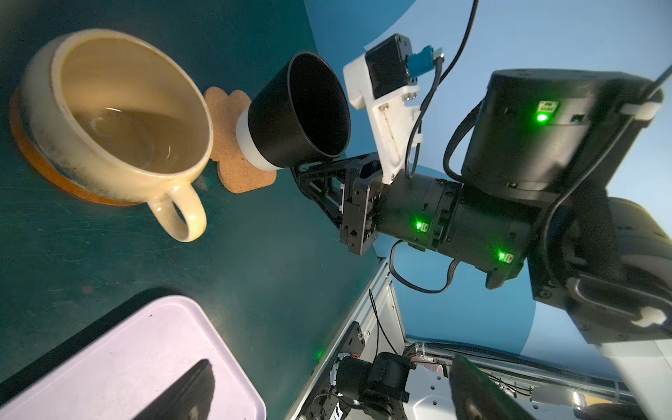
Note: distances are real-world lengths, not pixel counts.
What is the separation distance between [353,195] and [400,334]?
64.6 centimetres

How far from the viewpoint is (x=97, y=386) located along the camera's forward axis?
0.636 feet

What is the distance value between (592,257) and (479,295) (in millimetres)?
502

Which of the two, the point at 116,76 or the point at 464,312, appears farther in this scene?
the point at 464,312

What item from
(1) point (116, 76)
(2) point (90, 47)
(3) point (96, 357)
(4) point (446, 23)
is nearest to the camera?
(2) point (90, 47)

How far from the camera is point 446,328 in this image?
66.9cm

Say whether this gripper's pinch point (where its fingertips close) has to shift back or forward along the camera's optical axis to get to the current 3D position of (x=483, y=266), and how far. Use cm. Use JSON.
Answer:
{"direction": "forward", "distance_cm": 8.8}

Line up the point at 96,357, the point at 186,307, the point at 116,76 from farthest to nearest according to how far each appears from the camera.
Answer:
1. the point at 186,307
2. the point at 96,357
3. the point at 116,76

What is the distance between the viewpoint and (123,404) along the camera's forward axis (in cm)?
20.6

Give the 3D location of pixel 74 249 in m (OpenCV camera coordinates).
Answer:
(-0.207, 0.012, 0.189)

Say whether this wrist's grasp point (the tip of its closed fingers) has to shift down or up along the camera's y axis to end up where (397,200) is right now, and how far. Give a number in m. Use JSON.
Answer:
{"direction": "up", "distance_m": 0.076}

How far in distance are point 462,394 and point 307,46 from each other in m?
0.520

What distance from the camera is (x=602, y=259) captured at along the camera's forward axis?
0.130m

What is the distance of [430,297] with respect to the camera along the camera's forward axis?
644 mm

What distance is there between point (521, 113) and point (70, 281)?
32.9cm

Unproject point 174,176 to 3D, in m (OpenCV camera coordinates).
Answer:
(-0.111, -0.036, 0.165)

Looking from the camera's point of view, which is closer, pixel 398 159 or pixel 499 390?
pixel 499 390

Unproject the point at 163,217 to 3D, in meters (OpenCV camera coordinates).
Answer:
(-0.144, -0.012, 0.203)

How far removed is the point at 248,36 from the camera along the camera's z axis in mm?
331

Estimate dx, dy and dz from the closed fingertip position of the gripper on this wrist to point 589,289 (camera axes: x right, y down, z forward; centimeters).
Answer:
(15.0, -2.0, 4.2)

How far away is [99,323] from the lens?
198mm

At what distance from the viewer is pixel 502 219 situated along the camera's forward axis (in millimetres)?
164

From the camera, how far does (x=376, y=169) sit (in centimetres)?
21.1

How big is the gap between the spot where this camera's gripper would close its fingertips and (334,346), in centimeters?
39.6

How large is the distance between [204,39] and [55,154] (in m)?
0.222

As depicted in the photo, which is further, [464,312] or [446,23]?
[464,312]

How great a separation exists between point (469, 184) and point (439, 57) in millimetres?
85
